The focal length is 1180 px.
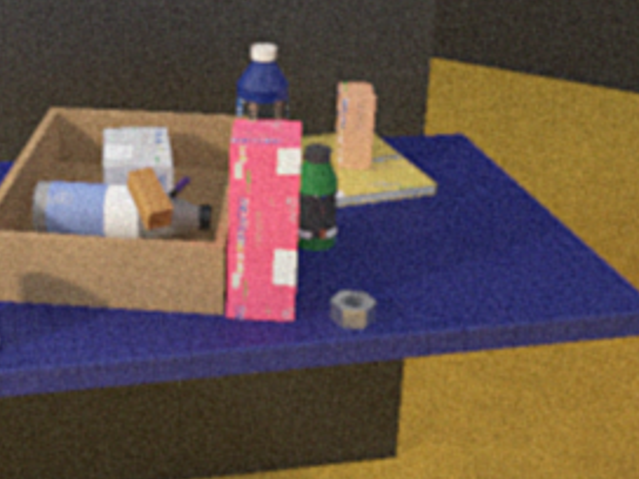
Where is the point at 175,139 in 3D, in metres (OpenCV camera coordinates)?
(-0.186, -0.129, 1.515)

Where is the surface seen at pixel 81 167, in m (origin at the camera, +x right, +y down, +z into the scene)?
(-0.311, -0.093, 1.515)

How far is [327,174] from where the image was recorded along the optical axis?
1311mm

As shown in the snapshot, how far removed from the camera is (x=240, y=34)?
1714 mm

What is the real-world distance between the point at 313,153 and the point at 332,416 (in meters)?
0.861

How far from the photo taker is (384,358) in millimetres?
1196

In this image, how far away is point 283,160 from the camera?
1.121 m

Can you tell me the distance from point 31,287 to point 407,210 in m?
0.487

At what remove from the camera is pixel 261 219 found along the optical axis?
114.8 centimetres

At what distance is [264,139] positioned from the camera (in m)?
1.132

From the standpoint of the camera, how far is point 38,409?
189.6cm

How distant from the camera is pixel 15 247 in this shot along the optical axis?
46.14 inches

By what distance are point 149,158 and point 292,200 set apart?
298mm
